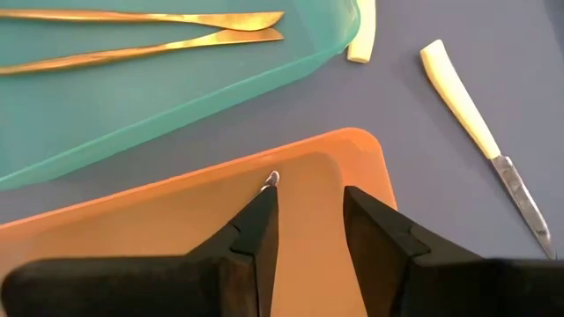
- Am I to the right of the tan tray @ (177,230), meaning I should slide left? Answer in JSON.
- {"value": true}
- Question for the scene: gripper goes 4 cm ahead in its facing direction — is the tan tray @ (177,230) still beyond it? Answer in JSON.
- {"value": true}
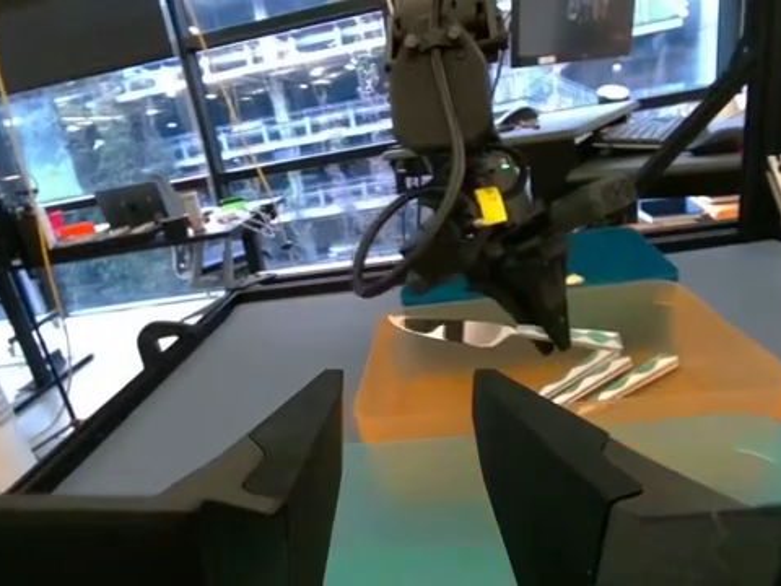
- Am I to the right of the silver knife @ (459,332), meaning I should slide left? Answer in JSON.
- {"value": false}
- Question for the scene: gripper goes 20 cm ahead in its facing direction — is the silver knife @ (459,332) still beyond it? Answer in JSON.
- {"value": true}
